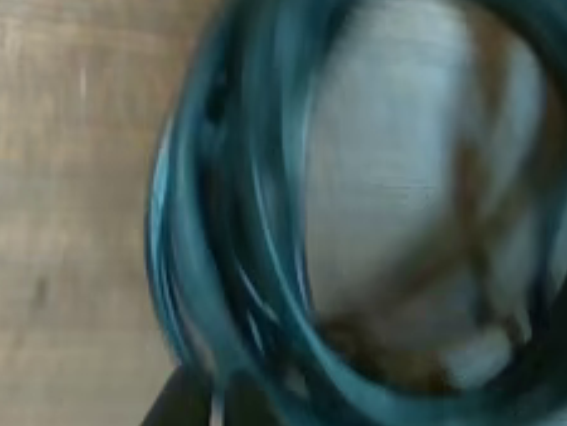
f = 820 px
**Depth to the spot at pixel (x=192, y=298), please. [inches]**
Approximately 5.0 in.

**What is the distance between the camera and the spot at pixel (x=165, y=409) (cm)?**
About 8.2 cm from the camera.

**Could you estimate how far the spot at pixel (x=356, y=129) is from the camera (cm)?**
The camera is 13.6 cm from the spot at pixel (x=356, y=129).

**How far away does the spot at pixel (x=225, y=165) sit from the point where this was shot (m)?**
Depth: 0.123 m.

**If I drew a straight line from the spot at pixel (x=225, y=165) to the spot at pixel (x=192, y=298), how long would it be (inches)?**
About 0.8 in apart.

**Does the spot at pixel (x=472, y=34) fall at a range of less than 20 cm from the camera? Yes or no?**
Yes.

